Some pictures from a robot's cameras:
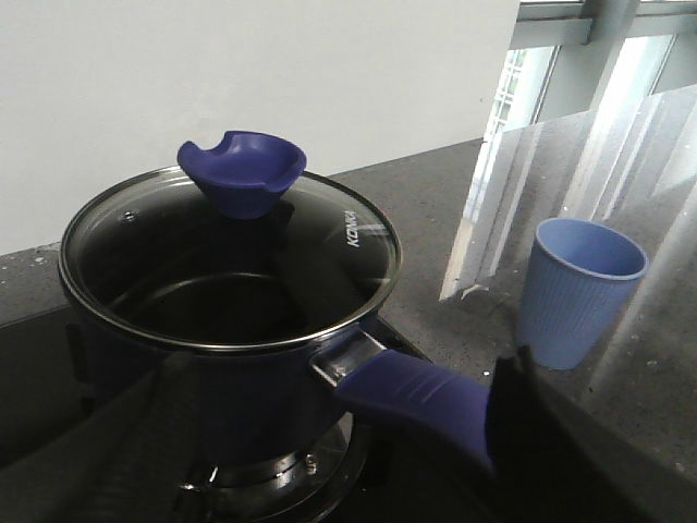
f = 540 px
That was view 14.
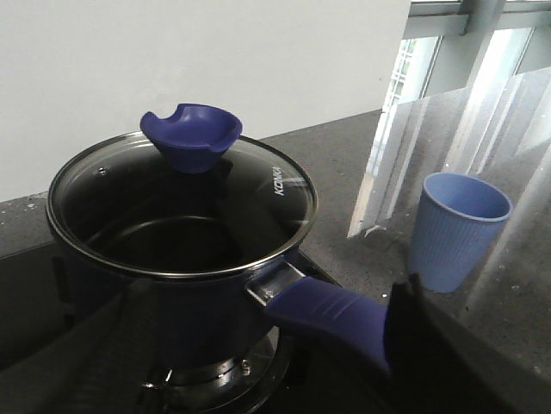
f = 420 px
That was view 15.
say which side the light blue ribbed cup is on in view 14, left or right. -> right
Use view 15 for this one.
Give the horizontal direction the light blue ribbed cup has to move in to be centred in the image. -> left
